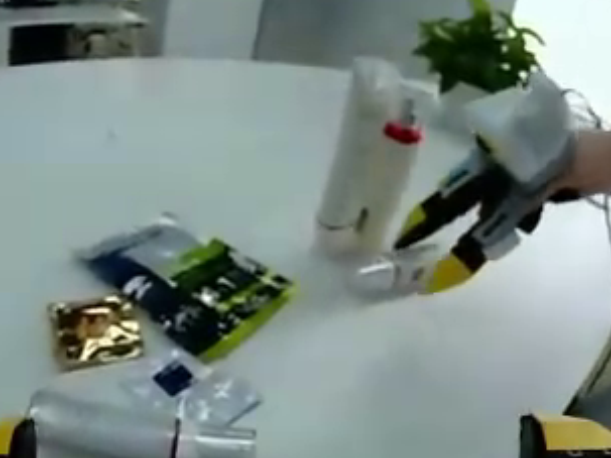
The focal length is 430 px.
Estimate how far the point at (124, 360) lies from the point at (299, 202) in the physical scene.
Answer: approximately 28.9 centimetres
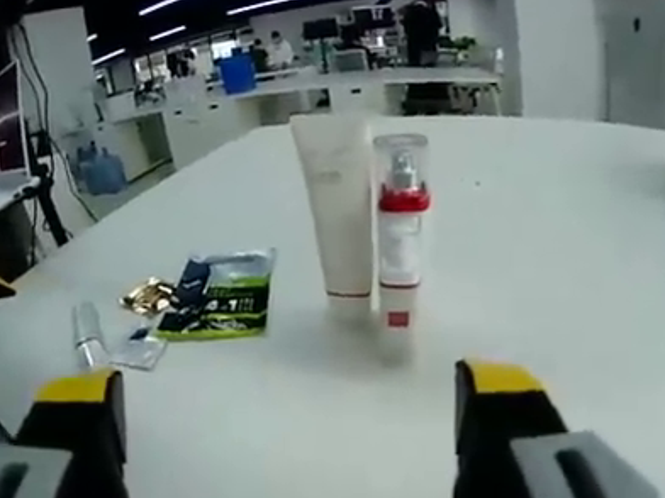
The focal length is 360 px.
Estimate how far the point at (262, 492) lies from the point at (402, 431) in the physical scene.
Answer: approximately 10.2 centimetres
